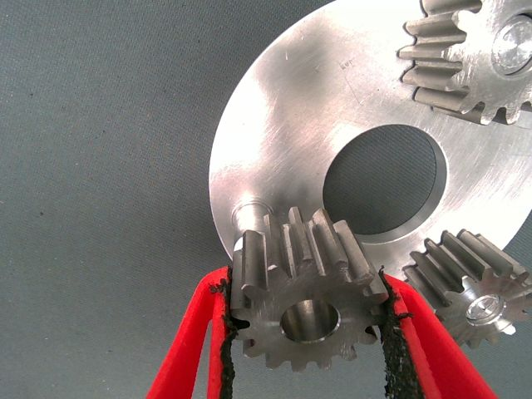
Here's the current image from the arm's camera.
**Question:** left or right: which way does the small gear located at (307, 291) go to reach the smaller gear located at (475, 287)?
**Answer:** Right.

**Question:** The smaller gear located at (475, 287) is where the round silver plate located at (326, 85) has to end up. Which way does it move, left or right?
**Answer:** Right.

**Question:** quick one: in the image, would the round silver plate located at (326, 85) go down or up to get to the small gear located at (307, 291)?
**Answer:** Down.

**Question:** Is the small gear located at (307, 291) more than 2 centimetres wide from edge to edge?
**Answer:** Yep.

